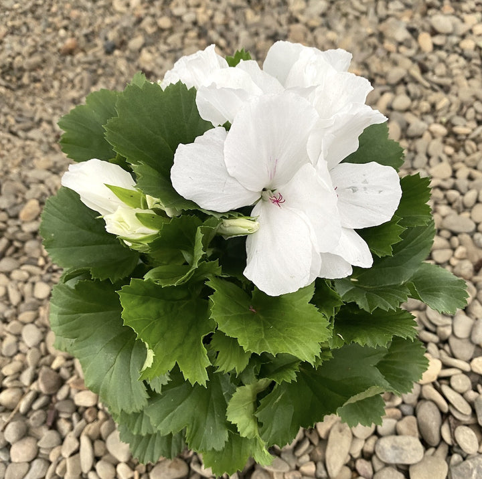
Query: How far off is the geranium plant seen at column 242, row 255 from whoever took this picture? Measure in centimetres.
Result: 35.4
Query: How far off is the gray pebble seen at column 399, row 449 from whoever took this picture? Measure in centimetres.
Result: 44.7
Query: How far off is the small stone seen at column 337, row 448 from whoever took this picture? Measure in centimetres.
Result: 45.2
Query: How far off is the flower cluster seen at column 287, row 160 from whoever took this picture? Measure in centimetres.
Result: 30.9
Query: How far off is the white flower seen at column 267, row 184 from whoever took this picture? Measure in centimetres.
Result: 31.5
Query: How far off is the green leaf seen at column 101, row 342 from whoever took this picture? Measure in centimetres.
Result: 36.0
